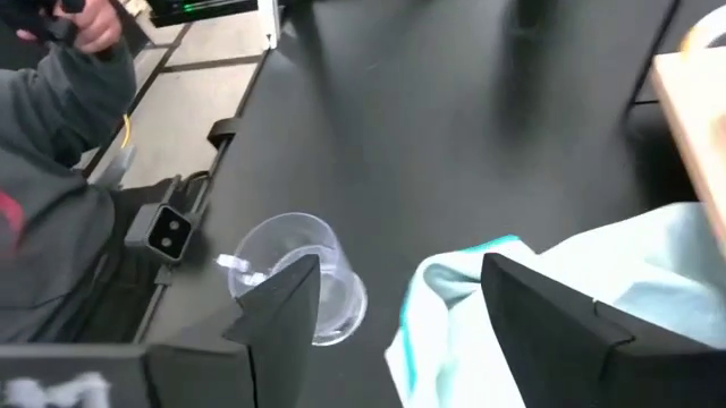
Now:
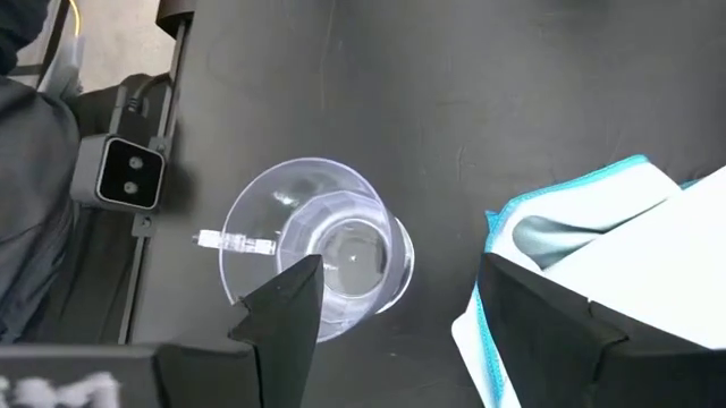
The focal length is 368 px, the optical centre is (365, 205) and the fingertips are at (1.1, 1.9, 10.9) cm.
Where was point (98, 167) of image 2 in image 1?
[149, 224]
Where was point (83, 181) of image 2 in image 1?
[136, 233]
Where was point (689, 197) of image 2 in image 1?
[539, 259]
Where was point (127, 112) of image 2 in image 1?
[176, 191]
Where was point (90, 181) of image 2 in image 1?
[142, 233]
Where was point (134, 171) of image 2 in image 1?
[171, 231]
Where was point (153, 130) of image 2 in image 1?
[189, 207]
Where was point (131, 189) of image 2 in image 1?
[166, 243]
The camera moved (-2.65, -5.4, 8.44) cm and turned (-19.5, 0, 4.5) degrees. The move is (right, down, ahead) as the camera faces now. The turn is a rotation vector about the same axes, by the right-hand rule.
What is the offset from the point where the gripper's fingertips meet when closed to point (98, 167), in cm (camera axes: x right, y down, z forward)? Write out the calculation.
Match in image 1: (149, 224)
Lens distortion: small
Without the rotation = (149, 224) rotated by (19.5, 0, -4.5) degrees = (139, 114)
Parallax in y = 114 − 167 = -53 px
Pixels from centre = 114 − 205 = -91 px
Depth = (focal length × move down − pixels from centre × move ahead) / parallax = (368 × (-5.4) − (-91) × 8.44) / (-53) = (-1987.2 − (-768.04)) / (-53) = -1219.16 / (-53) = 23.0 cm
Right of the camera ≈ -17.0 cm
Down from the camera ≈ -2.4 cm
From the fingertips = (right, down, depth) − fingertips = (-17.0, -2.4, 23.0) − (1.1, 1.9, 10.9) = (-18.1, -4.3, 12.1) cm
Between the fingers? no
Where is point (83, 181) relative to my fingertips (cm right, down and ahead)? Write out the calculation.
Match in image 1: (136, 233)
Lens distortion: small
Without the rotation = (136, 233) rotated by (19.5, 0, -4.5) degrees = (128, 124)
Parallax in y = 124 − 181 = -57 px
Pixels from centre = 124 − 205 = -81 px
Depth = (focal length × move down − pixels from centre × move ahead) / parallax = (368 × (-5.4) − (-81) × 8.44) / (-57) = (-1987.2 − (-683.64)) / (-57) = -1303.56 / (-57) = 22.9 cm
Right of the camera ≈ -17.8 cm
Down from the camera ≈ -1.5 cm
From the fingertips = (right, down, depth) − fingertips = (-17.8, -1.5, 22.9) − (1.1, 1.9, 10.9) = (-18.9, -3.4, 12.0) cm
Between the fingers? no
